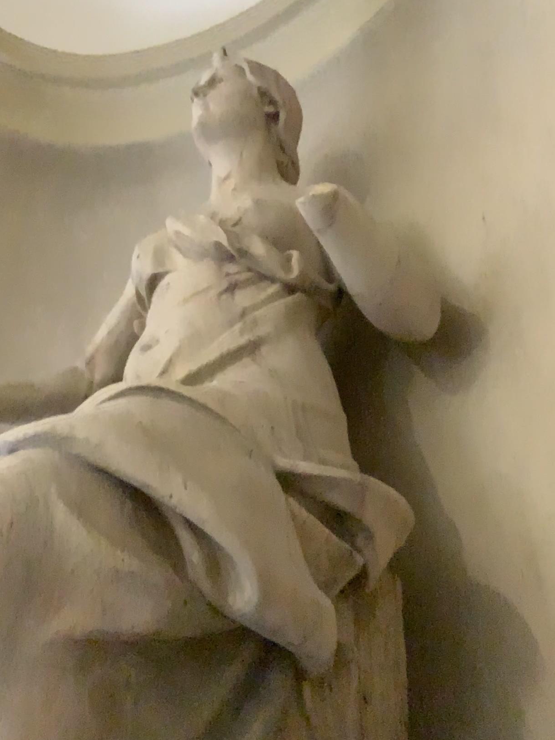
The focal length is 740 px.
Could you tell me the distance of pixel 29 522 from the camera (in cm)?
108

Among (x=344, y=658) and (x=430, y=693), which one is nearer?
(x=344, y=658)

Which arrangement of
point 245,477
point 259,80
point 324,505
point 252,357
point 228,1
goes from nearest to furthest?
point 245,477
point 324,505
point 252,357
point 259,80
point 228,1

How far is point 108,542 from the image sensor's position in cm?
112

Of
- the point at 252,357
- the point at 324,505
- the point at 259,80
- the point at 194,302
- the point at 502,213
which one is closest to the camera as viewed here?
the point at 324,505

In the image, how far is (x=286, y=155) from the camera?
2.63 metres

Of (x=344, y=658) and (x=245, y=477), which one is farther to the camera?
(x=344, y=658)

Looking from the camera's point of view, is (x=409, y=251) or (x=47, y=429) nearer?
(x=47, y=429)

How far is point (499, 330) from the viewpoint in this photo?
2.00 meters

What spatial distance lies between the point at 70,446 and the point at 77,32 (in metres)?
3.79

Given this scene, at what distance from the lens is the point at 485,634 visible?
1733 millimetres

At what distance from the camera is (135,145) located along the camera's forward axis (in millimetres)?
3893

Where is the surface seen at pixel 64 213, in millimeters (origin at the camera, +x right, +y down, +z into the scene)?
(-1060, -775, 3640)

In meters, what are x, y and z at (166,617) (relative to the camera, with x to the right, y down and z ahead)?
(-0.17, 0.38, 1.13)

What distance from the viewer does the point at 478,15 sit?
2.49 meters

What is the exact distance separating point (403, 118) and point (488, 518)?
1.61 metres

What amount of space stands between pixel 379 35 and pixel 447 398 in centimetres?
180

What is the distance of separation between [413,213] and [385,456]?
0.86 metres

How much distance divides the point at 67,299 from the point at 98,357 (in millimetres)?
1054

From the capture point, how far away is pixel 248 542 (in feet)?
3.82

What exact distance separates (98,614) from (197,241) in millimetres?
1256

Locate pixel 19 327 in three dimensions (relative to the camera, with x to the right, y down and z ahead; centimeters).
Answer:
(-116, -19, 330)

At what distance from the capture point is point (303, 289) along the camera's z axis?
2111mm
